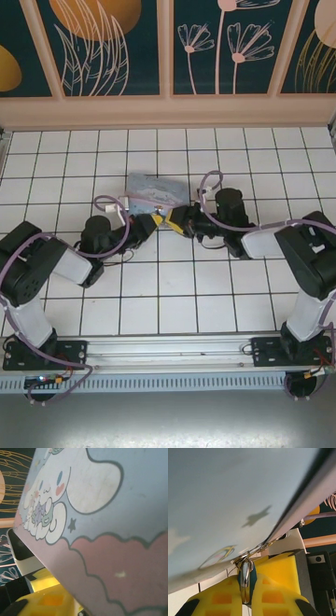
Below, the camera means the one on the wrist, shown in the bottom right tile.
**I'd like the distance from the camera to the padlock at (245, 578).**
75mm.

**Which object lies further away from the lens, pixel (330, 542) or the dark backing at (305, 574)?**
Pixel (330, 542).

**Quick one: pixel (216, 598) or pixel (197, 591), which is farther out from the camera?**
Pixel (197, 591).

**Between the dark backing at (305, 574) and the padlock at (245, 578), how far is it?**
73mm.

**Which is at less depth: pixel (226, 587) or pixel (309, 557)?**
Pixel (226, 587).

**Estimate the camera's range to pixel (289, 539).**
185mm.

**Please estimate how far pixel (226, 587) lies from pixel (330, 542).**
699mm.

